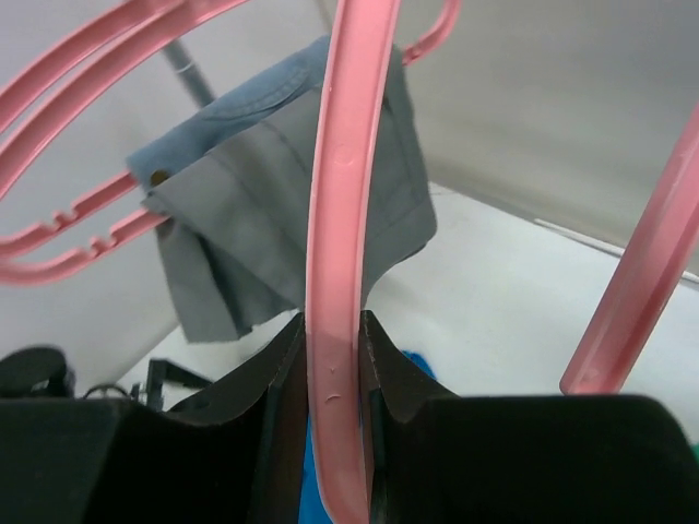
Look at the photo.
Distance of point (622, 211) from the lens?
Depth: 59.7cm.
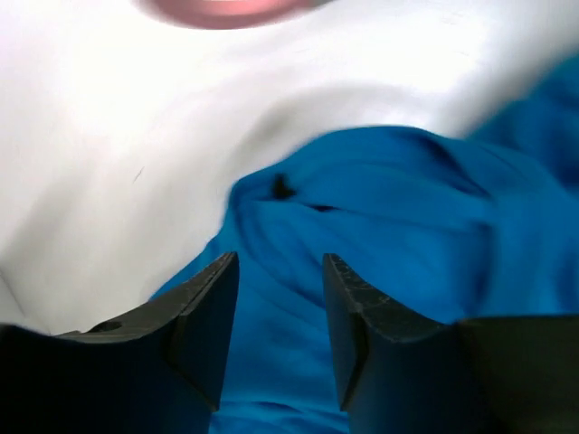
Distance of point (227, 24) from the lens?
Depth: 25.1cm.
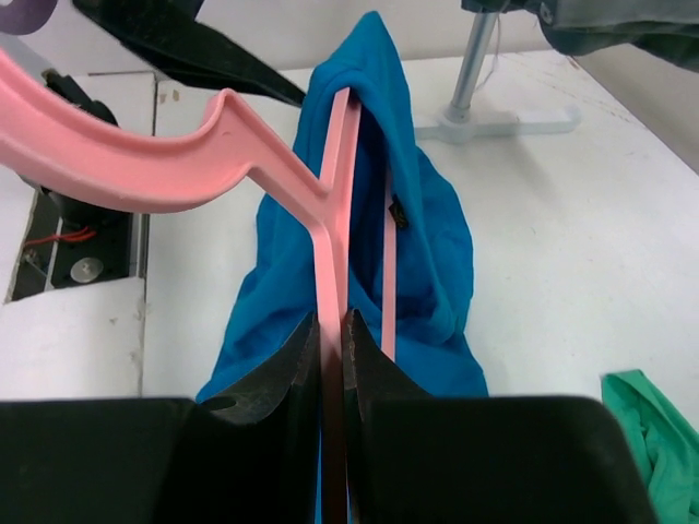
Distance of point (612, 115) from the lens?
Depth: 64.4cm.
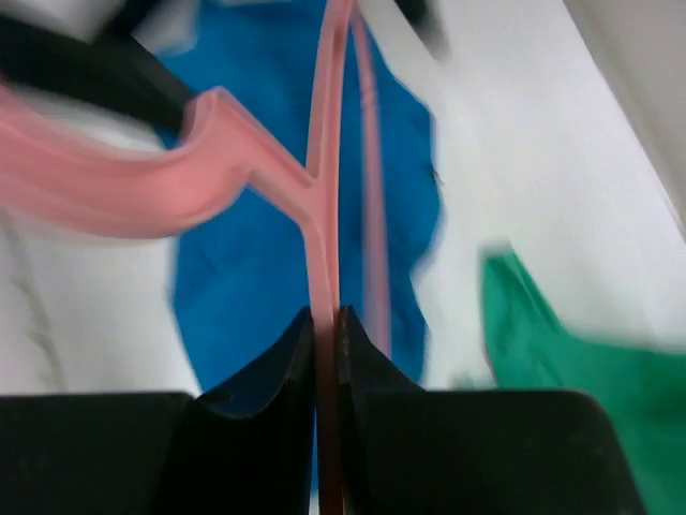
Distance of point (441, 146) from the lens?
Depth: 45.9cm.
